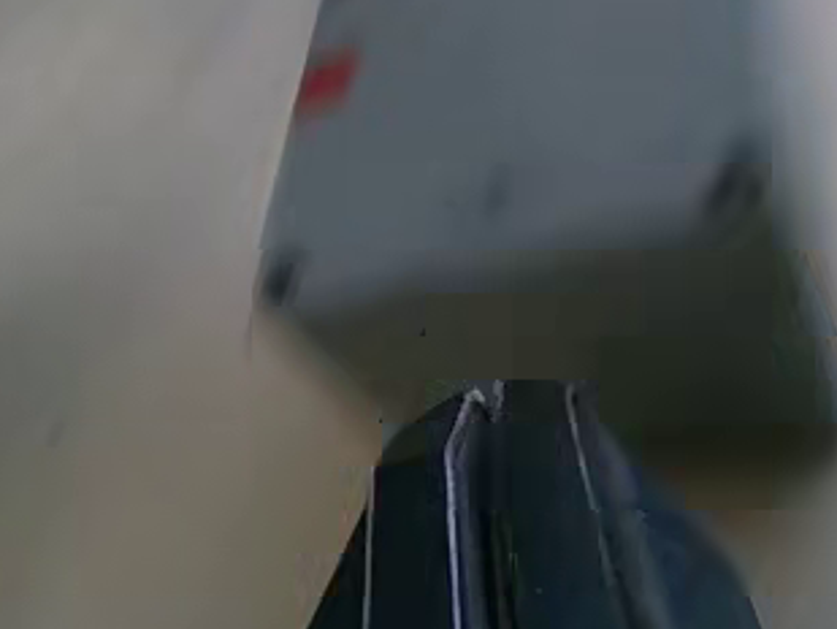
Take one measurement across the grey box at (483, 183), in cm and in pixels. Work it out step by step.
Physical size ≈ 7.0 cm
Edges: (265, 231), (778, 119)
Size in pixels = √((778 − 265)² + (231 − 119)²) = 525 px
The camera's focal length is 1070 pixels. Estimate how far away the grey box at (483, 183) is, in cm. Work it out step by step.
Depth = focal length × physical size / size in pixels = 1070 × 7.0 / 525 = 14.3 cm
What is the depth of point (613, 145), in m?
0.132
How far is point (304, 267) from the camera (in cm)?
14.3
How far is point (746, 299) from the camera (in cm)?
13.4
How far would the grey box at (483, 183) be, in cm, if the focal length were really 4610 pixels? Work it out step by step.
Depth = focal length × physical size / size in pixels = 4610 × 7.0 / 525 = 61.5 cm
